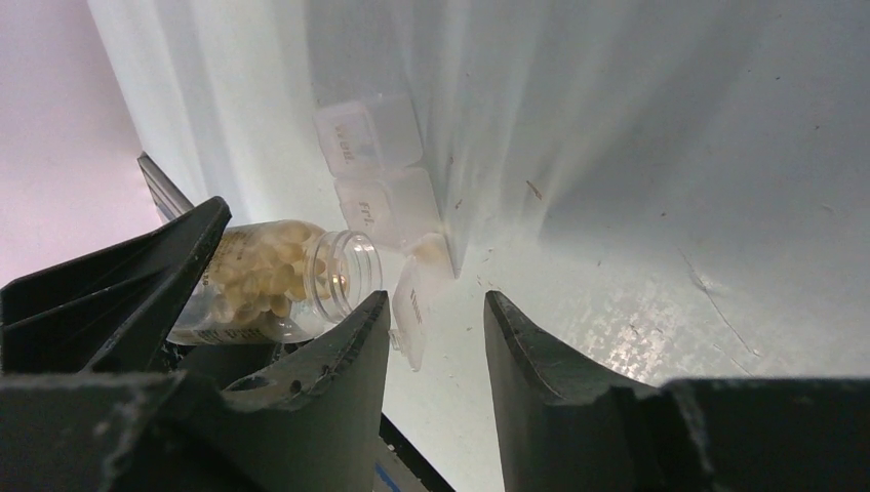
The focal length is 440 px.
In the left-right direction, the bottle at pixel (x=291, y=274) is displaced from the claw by 54 millimeters to the left.
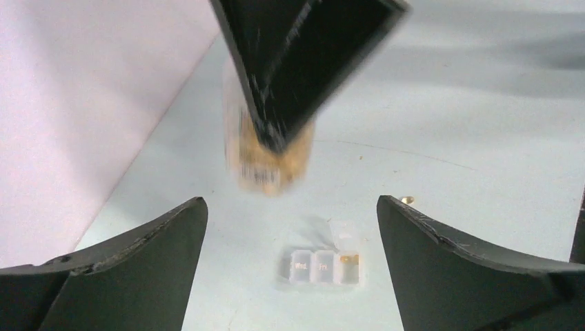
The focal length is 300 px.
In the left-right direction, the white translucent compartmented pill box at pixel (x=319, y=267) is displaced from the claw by 33 millimeters to the right.
